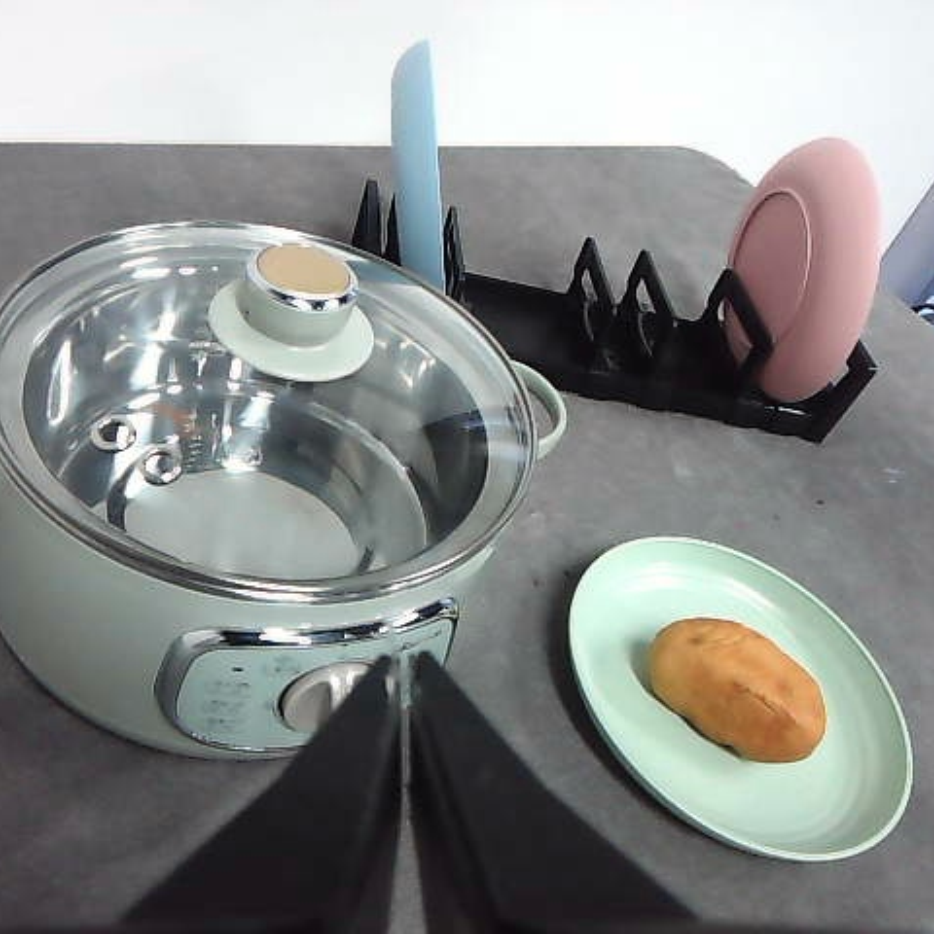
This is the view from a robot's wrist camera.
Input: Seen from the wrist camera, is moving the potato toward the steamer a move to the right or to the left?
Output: Left
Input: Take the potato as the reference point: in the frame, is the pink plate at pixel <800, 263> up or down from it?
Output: Up
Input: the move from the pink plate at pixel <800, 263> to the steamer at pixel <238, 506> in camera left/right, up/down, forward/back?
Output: Left: 37.6 cm, down: 16.8 cm and back: 13.8 cm
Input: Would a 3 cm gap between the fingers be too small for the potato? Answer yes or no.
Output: Yes
